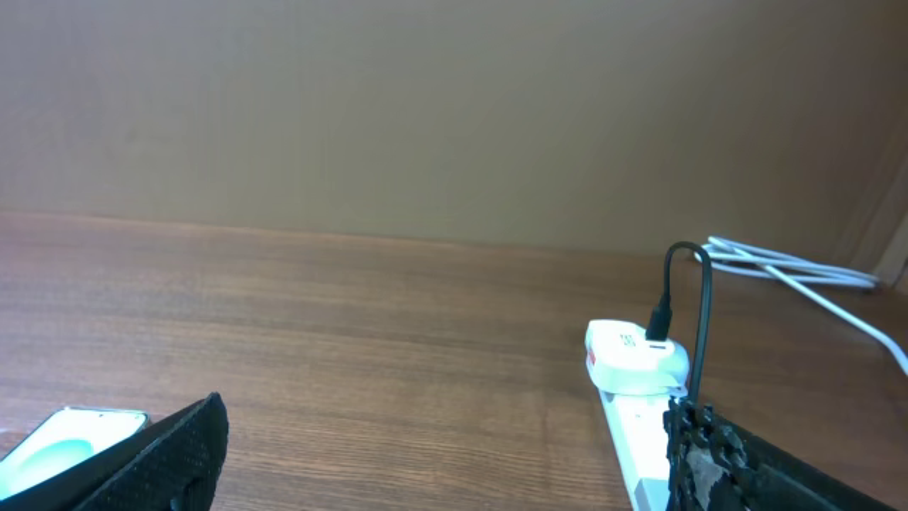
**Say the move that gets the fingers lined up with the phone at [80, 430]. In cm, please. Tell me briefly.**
About 25.0 centimeters to the left and 16.4 centimeters down.

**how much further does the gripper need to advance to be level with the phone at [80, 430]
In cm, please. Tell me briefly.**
Still 15.6 centimeters.

